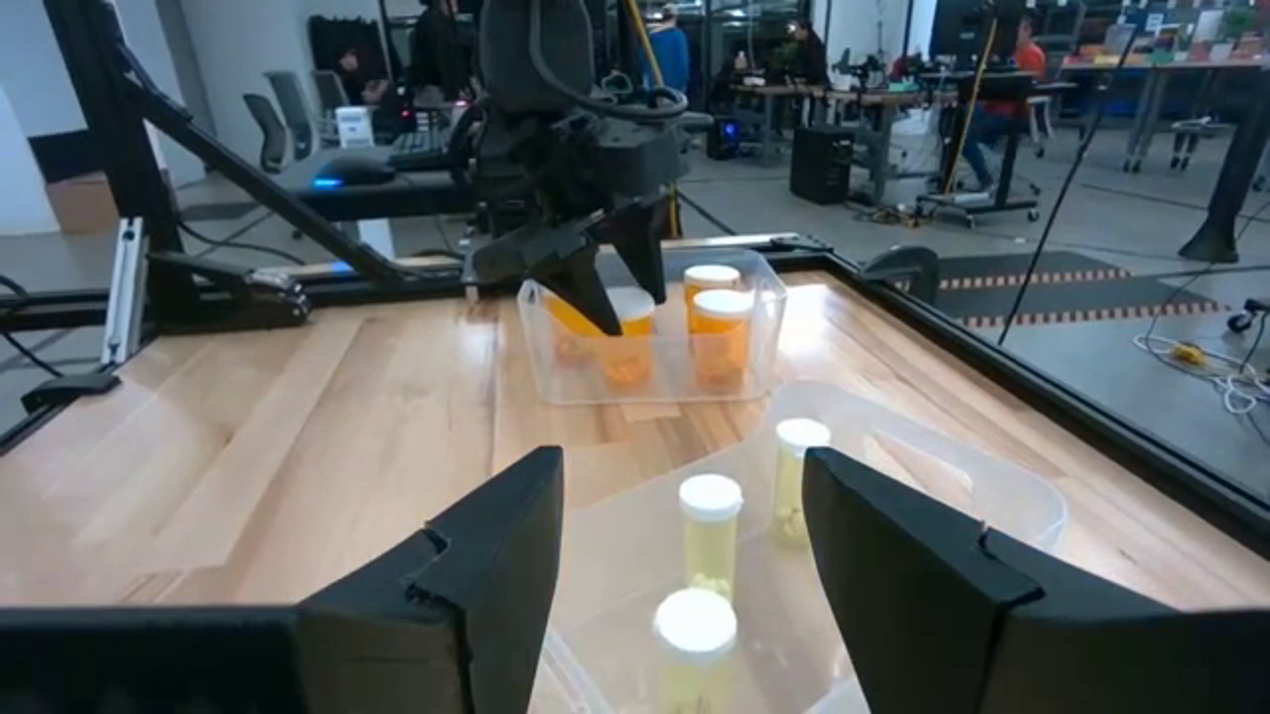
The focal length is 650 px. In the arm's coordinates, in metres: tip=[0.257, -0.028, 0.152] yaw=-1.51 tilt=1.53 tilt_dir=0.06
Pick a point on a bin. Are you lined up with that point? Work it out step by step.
Bin: at (655, 375)
Where the gripper would land if it went straight down: below the image
Offset right in the image ~ 0.008 m
Offset up in the image ~ 0.355 m
Image right, in the arm's axes = (cos(yaw), sin(yaw)) = (cos(-1.51), sin(-1.51)) = (0.061, -0.998)
Image up, in the arm's axes = (-sin(yaw), cos(yaw)) = (0.998, 0.061)
Move = offset right * image right + offset up * image up = 0.008 * (0.061, -0.998) + 0.355 * (0.998, 0.061) = (0.355, 0.014) m
Goal = tip + move = (0.257, -0.028) + (0.355, 0.014) = (0.612, -0.014) m
Length of the move = sqrt(0.355**2 + 0.014**2) = 0.355 m
Lined up (within 0.02 m)? 0.355 >= 0.02, so no
